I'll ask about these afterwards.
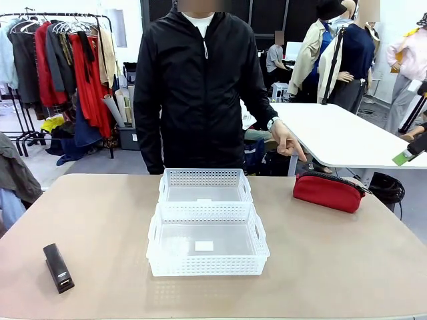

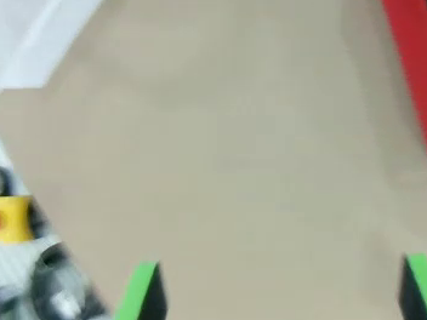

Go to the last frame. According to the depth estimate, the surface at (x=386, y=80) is 14 inches from the camera.
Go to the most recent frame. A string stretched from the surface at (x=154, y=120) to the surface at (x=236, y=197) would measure 5 inches.
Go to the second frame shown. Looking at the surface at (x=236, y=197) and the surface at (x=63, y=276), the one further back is the surface at (x=63, y=276).
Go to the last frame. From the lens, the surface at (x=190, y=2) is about 17 inches away.
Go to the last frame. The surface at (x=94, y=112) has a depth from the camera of 19 inches.
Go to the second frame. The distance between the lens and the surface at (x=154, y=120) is 17 inches.
